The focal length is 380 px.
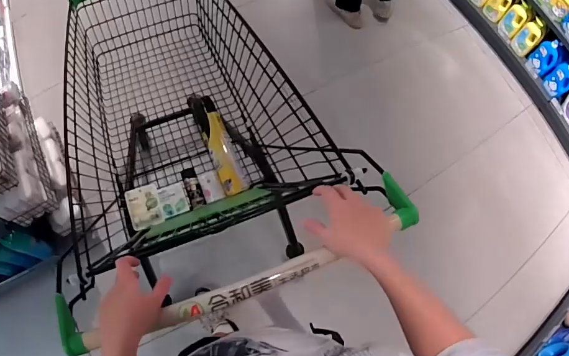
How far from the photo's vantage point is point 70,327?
41.8 cm

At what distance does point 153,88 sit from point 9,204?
546 mm

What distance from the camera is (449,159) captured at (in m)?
1.680

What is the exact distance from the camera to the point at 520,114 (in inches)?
73.65

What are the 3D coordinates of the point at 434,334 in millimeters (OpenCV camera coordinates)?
(176, 184, 398)

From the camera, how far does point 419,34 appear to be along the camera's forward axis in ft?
6.336

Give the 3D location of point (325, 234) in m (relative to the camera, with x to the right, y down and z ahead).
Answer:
(0.054, 0.075, 0.505)

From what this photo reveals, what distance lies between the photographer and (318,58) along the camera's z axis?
1.722 m

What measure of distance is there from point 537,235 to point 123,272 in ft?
6.148

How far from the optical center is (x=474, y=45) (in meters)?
1.990

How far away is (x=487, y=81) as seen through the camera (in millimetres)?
1893

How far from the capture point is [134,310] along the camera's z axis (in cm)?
40.2

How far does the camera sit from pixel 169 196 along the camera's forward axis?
3.135ft

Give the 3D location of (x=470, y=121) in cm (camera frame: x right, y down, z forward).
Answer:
(95.3, -27.4, 177.2)
